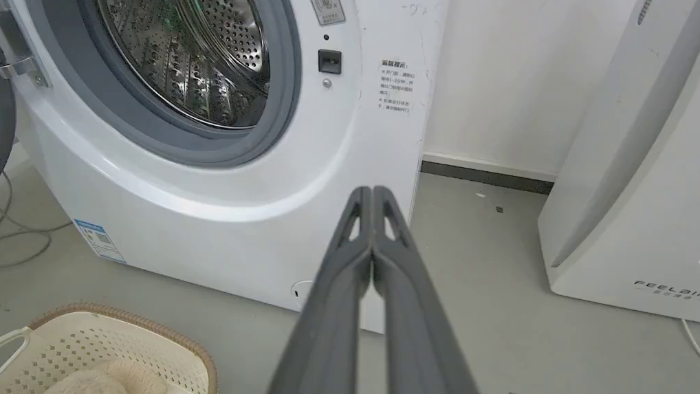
Depth-wise, the spot at pixel (647, 187) or the spot at pixel (566, 375): which comes first?

The spot at pixel (647, 187)

Please tell me the depth of the cream-white perforated plastic laundry basket at (134, 324) as seen from the camera. Report lengths in centimetres.

48.2cm

Verify: the spot at pixel (693, 341) has smaller depth from the camera than the spot at pixel (247, 150). (Y/N)

N

Which object has the greater depth, the spot at pixel (293, 216) or the spot at pixel (520, 20)?

The spot at pixel (520, 20)

